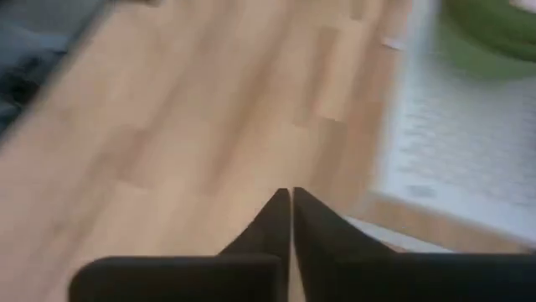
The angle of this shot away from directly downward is 23 degrees.
